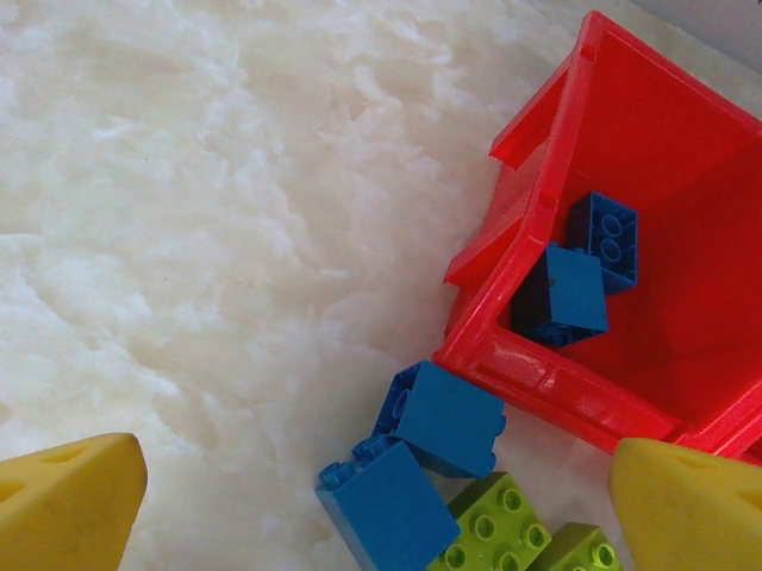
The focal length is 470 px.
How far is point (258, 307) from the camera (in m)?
0.202
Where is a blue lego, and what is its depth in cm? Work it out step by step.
Position in the image: (450, 421)
Edges: (387, 394), (491, 446)
Apparent size = √((491 - 387)² + (446 - 394)²) = 116 px
True size ≈ 4.8 cm
Depth = focal length × true size / apparent size = 470 × 4.8 / 116 = 19.4 cm
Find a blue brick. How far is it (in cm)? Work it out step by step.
Position in the image: (601, 226)
Edges: (567, 243), (636, 243)
Apparent size = 636 - 567 = 69 px
True size ≈ 3.6 cm
Depth = focal length × true size / apparent size = 470 × 3.6 / 69 = 24.5 cm
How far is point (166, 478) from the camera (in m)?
0.169
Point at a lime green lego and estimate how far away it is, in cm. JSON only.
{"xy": [501, 538], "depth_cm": 17.9}
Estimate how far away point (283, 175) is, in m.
0.229
